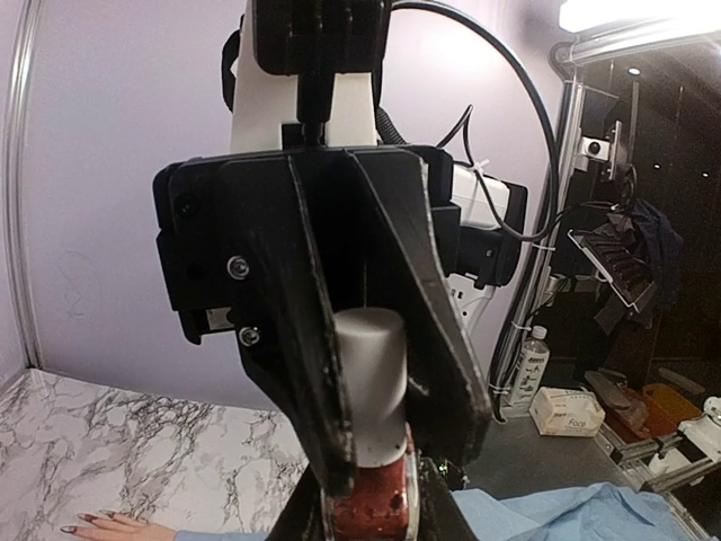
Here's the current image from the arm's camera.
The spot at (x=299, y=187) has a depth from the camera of 8.3 cm.
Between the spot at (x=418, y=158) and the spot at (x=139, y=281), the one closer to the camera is the spot at (x=418, y=158).
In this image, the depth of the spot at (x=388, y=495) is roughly 6.8 cm.
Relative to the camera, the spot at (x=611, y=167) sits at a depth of 57.0 cm.
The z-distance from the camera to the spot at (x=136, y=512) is 37.2 cm.
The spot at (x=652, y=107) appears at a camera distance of 220.0 cm.
